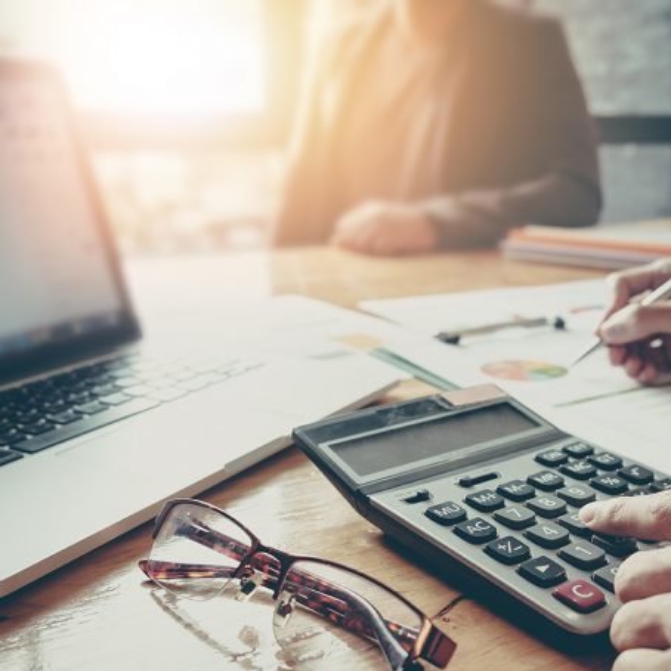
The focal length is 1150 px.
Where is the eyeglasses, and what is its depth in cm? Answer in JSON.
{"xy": [305, 600], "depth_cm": 46.0}
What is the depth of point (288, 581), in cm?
46.4
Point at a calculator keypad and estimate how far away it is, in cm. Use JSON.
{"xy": [535, 526], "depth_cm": 47.7}
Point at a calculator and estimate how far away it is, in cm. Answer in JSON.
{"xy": [488, 495], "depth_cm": 49.9}
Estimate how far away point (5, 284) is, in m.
0.728
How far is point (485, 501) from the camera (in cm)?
49.3
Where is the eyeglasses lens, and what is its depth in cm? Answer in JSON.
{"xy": [343, 627], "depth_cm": 45.0}
